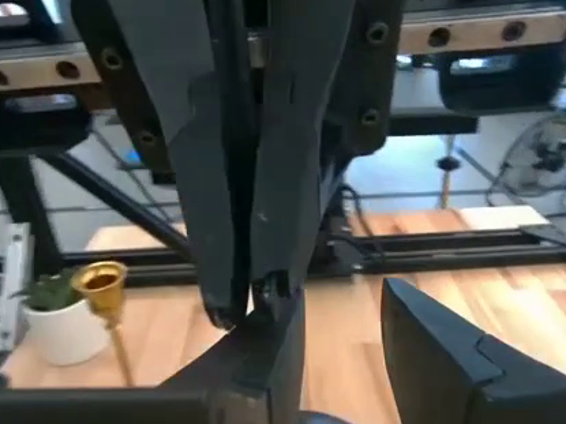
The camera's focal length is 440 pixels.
**Question:** how far away is the surface at (227, 116) from the camera in this shot
A. 2.3 in
B. 9.4 in
C. 3.7 in
D. 5.9 in
**Answer:** C

**Question:** What's the z-distance of the surface at (338, 265) from the camera?
A. 23.5 in
B. 39.0 in
C. 64.7 in
**Answer:** A

**Question:** Tell me how far into the scene the surface at (529, 26) sits, measured from the camera.
A. 2.3 in
B. 4.5 in
C. 8.7 in
**Answer:** B

**Question:** Is the surface at (547, 206) at less than 40 in from the camera?
A. Yes
B. No
**Answer:** B

**Question:** Find the distance between the surface at (529, 26) and the surface at (424, 164).
A. 72.6 in
B. 129.1 in
**Answer:** B

